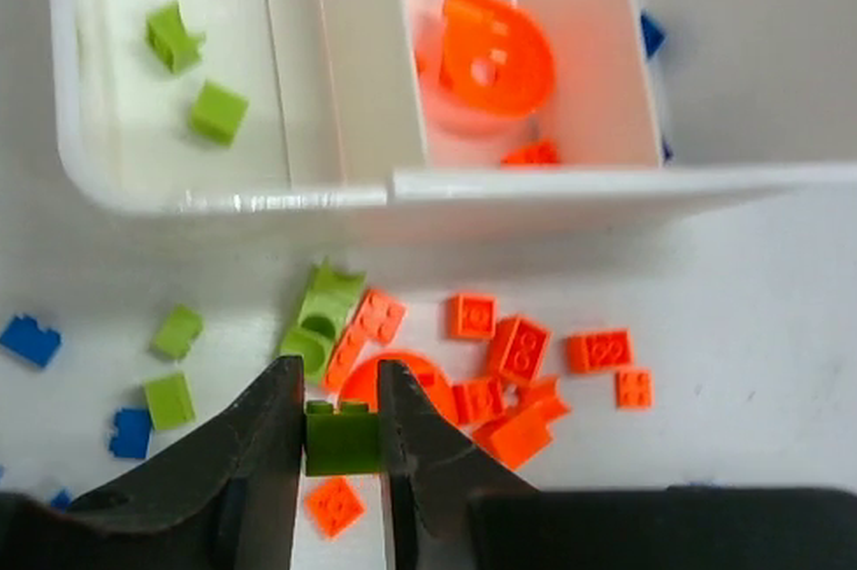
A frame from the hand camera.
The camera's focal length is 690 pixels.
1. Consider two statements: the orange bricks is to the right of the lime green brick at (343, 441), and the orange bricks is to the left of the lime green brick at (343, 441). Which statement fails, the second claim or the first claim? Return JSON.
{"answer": "the second claim"}
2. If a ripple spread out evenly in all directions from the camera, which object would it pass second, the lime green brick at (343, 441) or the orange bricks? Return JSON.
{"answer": "the orange bricks"}
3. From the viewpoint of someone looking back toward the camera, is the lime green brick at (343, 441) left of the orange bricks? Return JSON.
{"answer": "no"}
